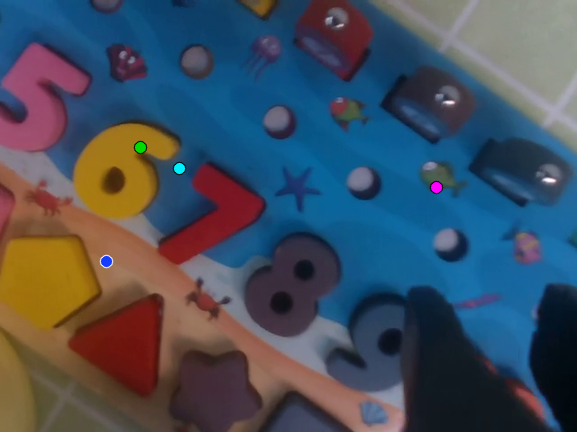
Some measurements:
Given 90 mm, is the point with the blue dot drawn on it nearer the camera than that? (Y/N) N.
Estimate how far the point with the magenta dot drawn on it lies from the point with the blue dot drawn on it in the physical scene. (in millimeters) 130 mm.
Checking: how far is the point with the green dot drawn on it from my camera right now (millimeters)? 203 mm.
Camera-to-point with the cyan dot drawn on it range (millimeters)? 207 mm.
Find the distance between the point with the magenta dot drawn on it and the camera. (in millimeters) 206 mm.
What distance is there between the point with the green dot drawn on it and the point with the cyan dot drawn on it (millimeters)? 16 mm.
